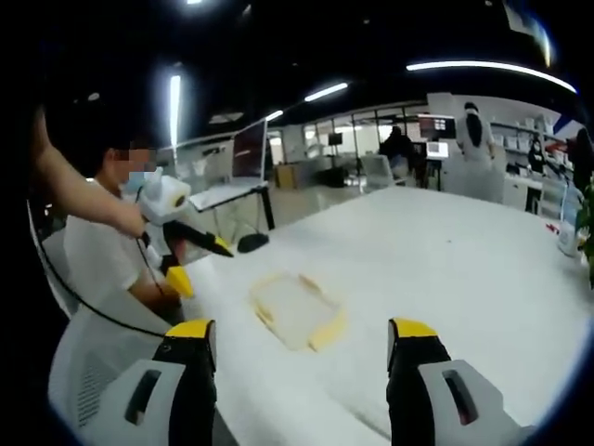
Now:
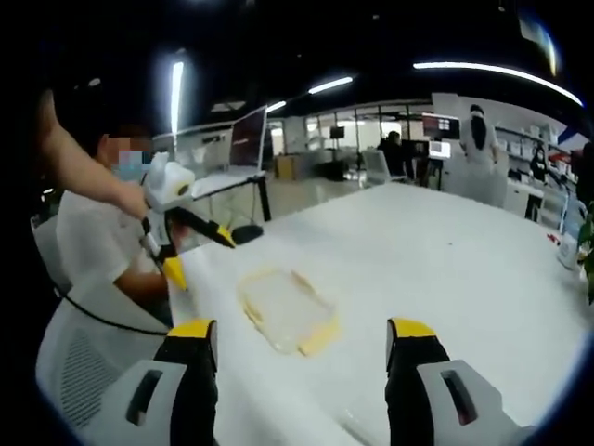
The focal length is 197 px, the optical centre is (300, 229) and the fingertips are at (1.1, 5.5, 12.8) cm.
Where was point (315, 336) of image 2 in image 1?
[323, 332]
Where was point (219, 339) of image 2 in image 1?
[218, 339]
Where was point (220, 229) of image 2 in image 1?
[218, 240]
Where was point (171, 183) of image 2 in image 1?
[168, 196]
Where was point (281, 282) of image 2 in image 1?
[290, 284]
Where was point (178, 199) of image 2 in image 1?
[176, 211]
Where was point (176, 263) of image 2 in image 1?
[181, 271]
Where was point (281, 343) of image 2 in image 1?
[292, 340]
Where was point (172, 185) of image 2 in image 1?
[169, 197]
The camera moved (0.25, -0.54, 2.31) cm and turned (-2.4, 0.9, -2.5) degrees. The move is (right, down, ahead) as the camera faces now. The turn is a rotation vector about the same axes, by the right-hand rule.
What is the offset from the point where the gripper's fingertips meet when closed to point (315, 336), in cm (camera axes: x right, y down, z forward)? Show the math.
Match in image 1: (323, 332)
Lens distortion: significant, but it mostly cancels in the depth
Corrected for the turn = (323, 332) rotated by (2.4, -0.9, 2.5) degrees = (315, 322)
Parallax in y = 322 - 336 = -14 px
Pixels from centre = 322 - 229 = 93 px
Depth = (focal length * move down - pixels from centre * move ahead) / parallax = (197 * (-0.54) - 93 * 2.31) / (-14) = (-106.38 - 214.83) / (-14) = -321.21 / (-14) = 22.9 cm
Right of the camera ≈ 2.0 cm
Down from the camera ≈ 13.9 cm
Offset = (right, down, depth) - fingertips = (2.0, 13.9, 22.9) - (1.1, 5.5, 12.8) = (0.9, 8.4, 10.1) cm
Would closing now pinch that exact spot? no
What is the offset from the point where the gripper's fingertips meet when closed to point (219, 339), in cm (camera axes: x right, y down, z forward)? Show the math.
Match in image 1: (218, 339)
Lens distortion: too large to triangulate
Estimated depth ≈ 23.6 cm
Right of the camera ≈ -11.7 cm
Down from the camera ≈ 16.0 cm
Offset = (right, down, depth) - fingertips = (-11.7, 16.0, 23.6) - (1.1, 5.5, 12.8) = (-12.8, 10.5, 10.8) cm
Would closing now pinch that exact spot? no
